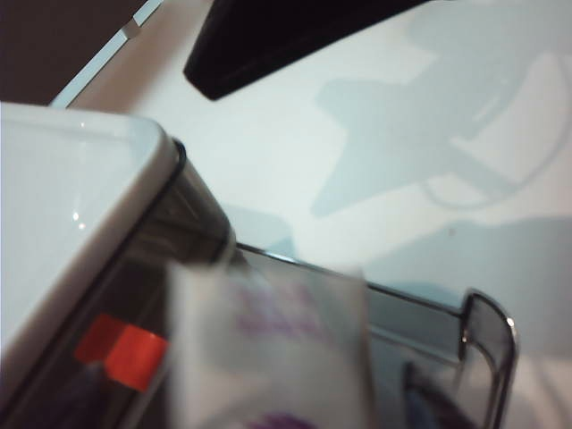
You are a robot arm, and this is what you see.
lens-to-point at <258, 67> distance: 0.110 m.
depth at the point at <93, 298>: 0.115 m.
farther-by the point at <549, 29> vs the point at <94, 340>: 0.221 m.
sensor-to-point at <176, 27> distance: 0.570 m.
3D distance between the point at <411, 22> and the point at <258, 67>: 0.354 m.
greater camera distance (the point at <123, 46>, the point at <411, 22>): The point at <123, 46>.
